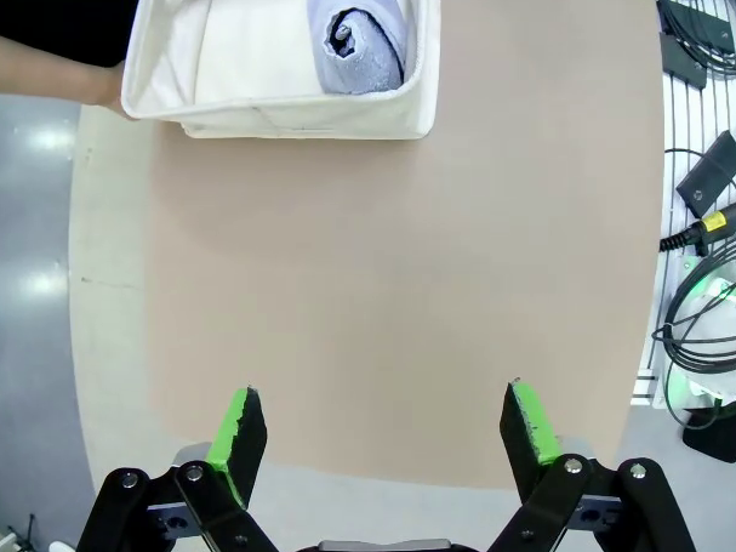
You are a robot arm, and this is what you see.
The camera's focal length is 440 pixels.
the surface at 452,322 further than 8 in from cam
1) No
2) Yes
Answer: 2
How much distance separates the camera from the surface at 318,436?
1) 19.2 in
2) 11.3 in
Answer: 1
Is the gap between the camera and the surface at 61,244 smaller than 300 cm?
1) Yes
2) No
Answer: 1
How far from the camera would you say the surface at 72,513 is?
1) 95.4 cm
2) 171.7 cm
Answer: 2
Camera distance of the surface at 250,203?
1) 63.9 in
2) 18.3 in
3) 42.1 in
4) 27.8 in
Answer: 2
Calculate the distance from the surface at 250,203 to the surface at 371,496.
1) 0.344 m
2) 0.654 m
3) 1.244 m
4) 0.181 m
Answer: 3
